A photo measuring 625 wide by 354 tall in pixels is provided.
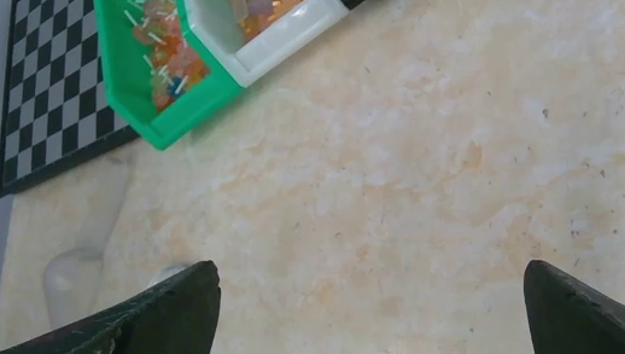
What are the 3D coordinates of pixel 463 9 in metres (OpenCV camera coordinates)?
(0.116, -0.128, 0.392)

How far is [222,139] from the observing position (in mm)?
535

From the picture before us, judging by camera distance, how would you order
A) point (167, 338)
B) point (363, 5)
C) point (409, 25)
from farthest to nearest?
point (363, 5), point (409, 25), point (167, 338)

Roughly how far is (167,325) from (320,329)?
316 millimetres

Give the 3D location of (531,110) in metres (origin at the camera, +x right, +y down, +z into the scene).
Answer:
(0.150, -0.046, 0.341)

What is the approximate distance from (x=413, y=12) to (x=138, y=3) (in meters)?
0.317

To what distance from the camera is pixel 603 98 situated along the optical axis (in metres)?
0.313

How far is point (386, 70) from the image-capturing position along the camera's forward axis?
0.426 m

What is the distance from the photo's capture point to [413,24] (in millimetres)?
418

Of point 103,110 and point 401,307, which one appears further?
point 103,110

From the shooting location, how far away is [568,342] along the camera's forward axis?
105 millimetres

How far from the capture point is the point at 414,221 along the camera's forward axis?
0.382m

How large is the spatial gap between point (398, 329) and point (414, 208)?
89mm

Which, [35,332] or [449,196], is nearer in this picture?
[449,196]

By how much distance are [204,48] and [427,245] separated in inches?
10.22

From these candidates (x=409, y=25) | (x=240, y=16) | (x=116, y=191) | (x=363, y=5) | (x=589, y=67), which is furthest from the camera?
(x=116, y=191)

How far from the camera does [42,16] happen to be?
2.592 ft

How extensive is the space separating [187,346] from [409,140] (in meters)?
0.299

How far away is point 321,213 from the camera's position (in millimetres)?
438

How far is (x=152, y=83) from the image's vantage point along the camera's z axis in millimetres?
558

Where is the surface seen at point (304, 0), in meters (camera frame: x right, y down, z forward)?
(-0.005, -0.144, 0.436)

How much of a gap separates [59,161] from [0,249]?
23.3 centimetres
